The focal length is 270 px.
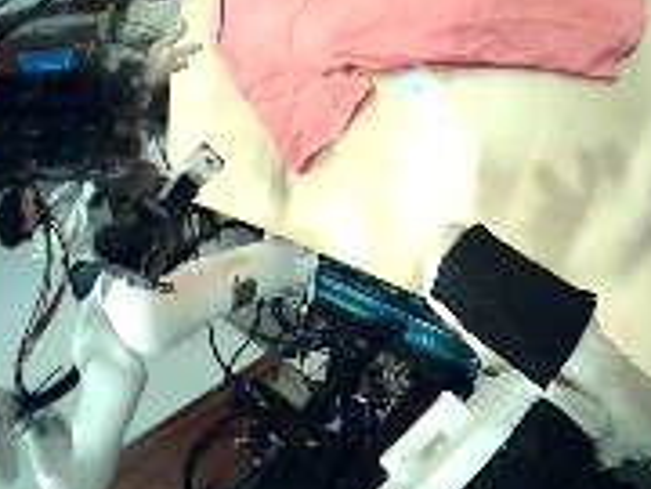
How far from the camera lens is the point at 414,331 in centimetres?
40.1

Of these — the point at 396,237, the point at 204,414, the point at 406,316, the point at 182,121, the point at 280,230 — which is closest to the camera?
the point at 396,237

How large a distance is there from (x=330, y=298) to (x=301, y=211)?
171 mm

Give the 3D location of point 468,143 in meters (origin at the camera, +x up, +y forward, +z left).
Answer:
(0.112, 0.264, -0.148)

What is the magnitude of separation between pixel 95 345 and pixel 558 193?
1.873ft

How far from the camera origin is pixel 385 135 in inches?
12.61

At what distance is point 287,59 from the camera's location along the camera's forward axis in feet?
1.161

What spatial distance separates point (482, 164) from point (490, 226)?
66mm

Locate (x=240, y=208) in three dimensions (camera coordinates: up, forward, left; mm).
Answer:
(73, 523, 164)

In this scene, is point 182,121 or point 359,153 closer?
point 359,153

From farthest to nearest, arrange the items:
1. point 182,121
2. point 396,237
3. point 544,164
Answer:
point 182,121, point 396,237, point 544,164

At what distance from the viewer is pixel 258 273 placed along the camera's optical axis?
42.2cm

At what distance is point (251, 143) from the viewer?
1.528 feet

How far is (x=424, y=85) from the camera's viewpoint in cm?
27.6

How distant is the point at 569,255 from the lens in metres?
0.216

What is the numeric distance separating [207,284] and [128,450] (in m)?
1.500

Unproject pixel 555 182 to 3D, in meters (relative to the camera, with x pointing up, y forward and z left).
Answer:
(0.071, 0.216, -0.222)

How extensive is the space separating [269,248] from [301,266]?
0.067 metres

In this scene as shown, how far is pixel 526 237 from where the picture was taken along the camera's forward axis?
243mm

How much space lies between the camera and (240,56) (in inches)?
16.46

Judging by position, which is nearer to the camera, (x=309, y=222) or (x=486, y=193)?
(x=486, y=193)

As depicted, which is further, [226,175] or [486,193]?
[226,175]

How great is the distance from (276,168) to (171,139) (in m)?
0.408
